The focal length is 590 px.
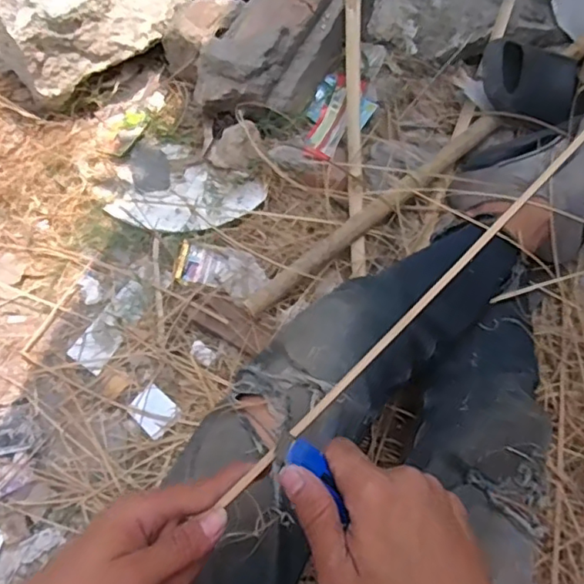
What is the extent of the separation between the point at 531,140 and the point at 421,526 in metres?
0.765

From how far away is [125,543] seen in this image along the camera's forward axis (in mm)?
338

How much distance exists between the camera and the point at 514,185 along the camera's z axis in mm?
876

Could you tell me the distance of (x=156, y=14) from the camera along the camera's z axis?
0.989m

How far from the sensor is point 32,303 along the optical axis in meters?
0.926

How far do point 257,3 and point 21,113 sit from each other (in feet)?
1.524

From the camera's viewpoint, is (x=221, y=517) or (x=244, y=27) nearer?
(x=221, y=517)

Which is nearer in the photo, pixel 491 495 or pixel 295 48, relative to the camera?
pixel 491 495

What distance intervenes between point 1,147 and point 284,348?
30.55 inches

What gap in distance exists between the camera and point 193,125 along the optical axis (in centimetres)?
100.7

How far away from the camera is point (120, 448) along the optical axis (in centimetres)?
80.6

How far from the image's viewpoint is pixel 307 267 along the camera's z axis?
0.868 metres

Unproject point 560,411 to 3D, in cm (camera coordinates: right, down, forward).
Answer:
(34.9, 15.5, 77.6)

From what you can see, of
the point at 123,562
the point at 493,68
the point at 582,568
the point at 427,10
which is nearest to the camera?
the point at 123,562

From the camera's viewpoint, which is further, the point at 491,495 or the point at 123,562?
the point at 491,495

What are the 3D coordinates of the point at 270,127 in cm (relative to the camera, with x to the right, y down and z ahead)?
(-3.8, -28.0, 99.0)

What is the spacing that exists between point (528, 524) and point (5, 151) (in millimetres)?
998

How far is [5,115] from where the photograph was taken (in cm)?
105.7

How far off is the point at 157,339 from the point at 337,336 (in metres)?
0.415

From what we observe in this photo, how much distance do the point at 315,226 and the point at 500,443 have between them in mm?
457

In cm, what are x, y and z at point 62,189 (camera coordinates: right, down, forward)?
(-39.8, -17.6, 99.6)

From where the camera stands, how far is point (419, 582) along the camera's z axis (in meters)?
0.306

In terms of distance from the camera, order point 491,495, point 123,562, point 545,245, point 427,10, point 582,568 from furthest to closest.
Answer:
point 427,10
point 545,245
point 582,568
point 491,495
point 123,562
